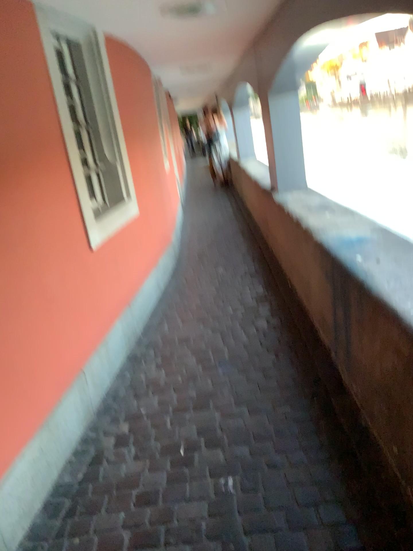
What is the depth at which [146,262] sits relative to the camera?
3.73 meters

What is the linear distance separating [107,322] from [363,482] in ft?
5.46

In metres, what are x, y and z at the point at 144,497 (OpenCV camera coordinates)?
(-0.24, 0.88, 1.77)

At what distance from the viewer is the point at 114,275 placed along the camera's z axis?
2965 mm

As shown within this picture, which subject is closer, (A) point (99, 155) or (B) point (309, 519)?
(B) point (309, 519)

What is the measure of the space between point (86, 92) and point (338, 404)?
98.3 inches

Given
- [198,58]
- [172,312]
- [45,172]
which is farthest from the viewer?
[198,58]

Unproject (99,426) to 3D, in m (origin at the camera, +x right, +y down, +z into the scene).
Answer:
(-0.53, 0.77, 2.25)

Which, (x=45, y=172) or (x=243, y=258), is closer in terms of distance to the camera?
(x=45, y=172)

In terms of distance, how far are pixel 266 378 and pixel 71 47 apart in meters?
2.34

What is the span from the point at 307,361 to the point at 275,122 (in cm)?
238

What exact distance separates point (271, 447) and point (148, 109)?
11.6 feet

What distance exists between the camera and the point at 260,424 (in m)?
2.07

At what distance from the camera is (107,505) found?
1761 millimetres

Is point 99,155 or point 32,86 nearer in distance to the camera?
point 32,86

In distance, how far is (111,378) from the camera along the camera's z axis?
8.63 feet

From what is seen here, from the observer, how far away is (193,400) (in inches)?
91.6

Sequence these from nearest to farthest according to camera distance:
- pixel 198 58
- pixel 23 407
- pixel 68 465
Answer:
pixel 23 407
pixel 68 465
pixel 198 58

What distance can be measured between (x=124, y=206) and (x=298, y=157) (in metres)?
1.88

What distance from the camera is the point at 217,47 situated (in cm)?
398

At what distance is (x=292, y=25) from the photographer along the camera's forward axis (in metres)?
2.52

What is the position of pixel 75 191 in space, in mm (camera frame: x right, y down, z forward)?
(-702, -420, 2459)

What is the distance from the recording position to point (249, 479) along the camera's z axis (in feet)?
5.80
